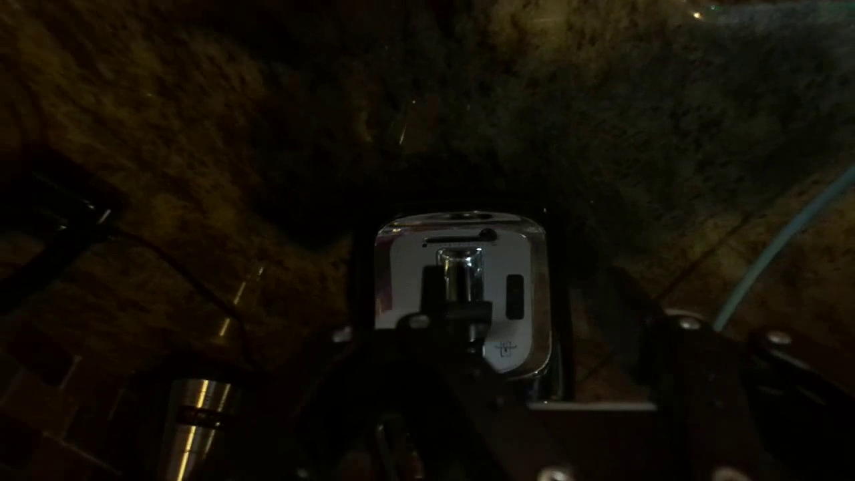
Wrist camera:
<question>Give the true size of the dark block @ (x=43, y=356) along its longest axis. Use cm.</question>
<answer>Approximately 8.7 cm.</answer>
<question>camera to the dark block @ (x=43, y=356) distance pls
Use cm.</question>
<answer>Approximately 60.6 cm.</answer>
